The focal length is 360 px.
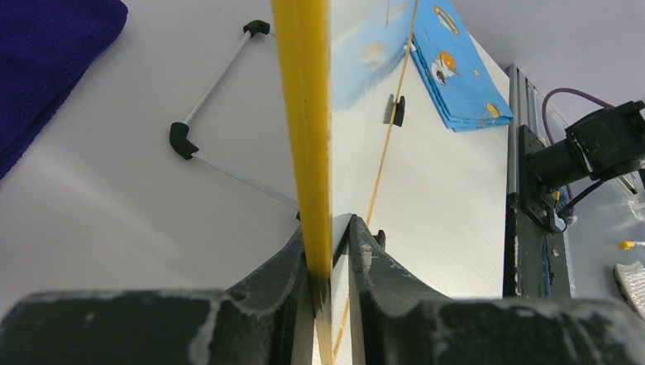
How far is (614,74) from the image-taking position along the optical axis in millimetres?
683

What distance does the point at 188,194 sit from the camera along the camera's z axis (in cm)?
22.6

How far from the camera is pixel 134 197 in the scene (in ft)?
0.68

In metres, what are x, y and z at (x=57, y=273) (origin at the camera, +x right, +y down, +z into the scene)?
(-0.127, 0.044, 0.175)

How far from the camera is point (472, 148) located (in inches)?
18.51

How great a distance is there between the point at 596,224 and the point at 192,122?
0.71 meters

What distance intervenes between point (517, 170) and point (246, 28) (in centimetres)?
42.0

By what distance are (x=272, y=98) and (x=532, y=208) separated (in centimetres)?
39.4

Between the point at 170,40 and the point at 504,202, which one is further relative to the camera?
the point at 504,202

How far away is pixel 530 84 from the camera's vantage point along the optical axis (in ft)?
2.43

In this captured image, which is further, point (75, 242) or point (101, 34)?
point (101, 34)

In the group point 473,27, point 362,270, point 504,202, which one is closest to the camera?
point 362,270

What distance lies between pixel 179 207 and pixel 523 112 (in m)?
0.64

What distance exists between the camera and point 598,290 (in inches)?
20.34

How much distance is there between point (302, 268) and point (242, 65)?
0.24 metres

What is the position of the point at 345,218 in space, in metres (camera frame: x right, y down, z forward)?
(0.008, 0.013, 0.126)

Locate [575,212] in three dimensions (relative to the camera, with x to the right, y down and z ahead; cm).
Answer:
(43.2, 5.1, 58.9)

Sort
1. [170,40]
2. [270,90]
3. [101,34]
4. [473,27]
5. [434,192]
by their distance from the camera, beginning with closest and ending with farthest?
[101,34] → [170,40] → [270,90] → [434,192] → [473,27]

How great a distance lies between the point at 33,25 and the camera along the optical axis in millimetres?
204

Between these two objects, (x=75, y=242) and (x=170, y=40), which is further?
(x=170, y=40)

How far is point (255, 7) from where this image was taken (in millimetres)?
334

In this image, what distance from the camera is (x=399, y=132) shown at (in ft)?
1.27

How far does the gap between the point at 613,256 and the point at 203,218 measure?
0.72 meters
